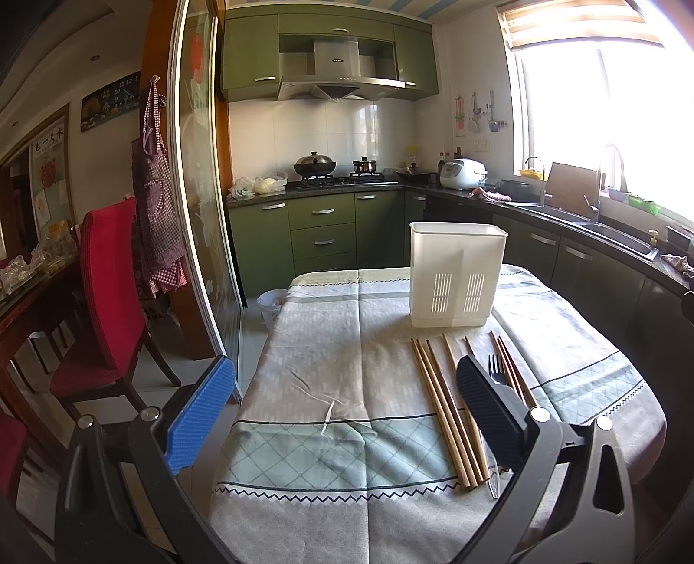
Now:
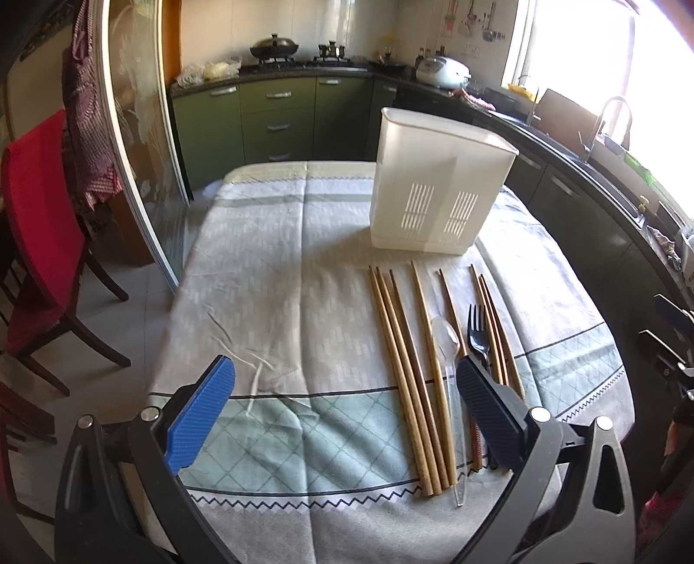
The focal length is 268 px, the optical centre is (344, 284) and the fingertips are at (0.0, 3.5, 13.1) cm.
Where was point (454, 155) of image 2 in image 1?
[461, 248]
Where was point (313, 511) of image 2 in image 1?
[370, 502]
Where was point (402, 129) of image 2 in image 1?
[424, 236]
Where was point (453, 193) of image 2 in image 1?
[465, 276]
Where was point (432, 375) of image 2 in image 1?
[462, 405]
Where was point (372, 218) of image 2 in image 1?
[411, 306]
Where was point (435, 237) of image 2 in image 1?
[459, 314]
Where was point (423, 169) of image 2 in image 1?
[441, 262]
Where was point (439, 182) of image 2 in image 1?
[454, 270]
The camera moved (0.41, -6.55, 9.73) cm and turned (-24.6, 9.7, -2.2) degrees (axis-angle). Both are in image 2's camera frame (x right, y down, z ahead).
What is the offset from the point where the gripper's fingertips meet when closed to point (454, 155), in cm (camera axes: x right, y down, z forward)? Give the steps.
Same point in image 1: (461, 248)
Lens distortion: too large to triangulate
Estimated depth ~ 21.7 cm
Right of the camera ~ 10.4 cm
Down from the camera ~ -12.2 cm
From the fingertips = (right, down, depth) - fingertips = (10.4, -12.2, 21.7) - (0.0, 3.5, 13.1) = (10.4, -15.7, 8.6) cm
Between the fingers? no
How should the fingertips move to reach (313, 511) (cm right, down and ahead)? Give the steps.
Same point in image 1: (370, 502)
Lens distortion: too large to triangulate
Estimated depth ~ 14.2 cm
Right of the camera ~ -2.3 cm
Down from the camera ~ 16.6 cm
From the fingertips = (right, down, depth) - fingertips = (-2.3, 16.6, 14.2) - (0.0, 3.5, 13.1) = (-2.3, 13.1, 1.1) cm
Between the fingers? no
